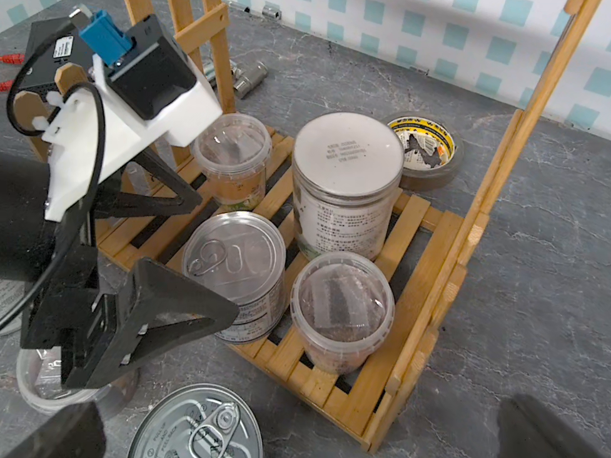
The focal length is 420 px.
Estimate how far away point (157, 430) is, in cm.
24.1
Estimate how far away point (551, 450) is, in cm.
7.5
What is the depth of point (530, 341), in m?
0.356
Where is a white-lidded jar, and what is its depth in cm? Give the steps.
Position in the image: (342, 302)
Opposite edges: (298, 327), (391, 292)
Size in pixels = sqrt((391 - 298)^2 + (327 - 292)^2) = 99 px
Physical size ≈ 6.8 cm
Distance from the camera = focal length * physical size / size in pixels = 420 * 6.8 / 99 = 28.8 cm
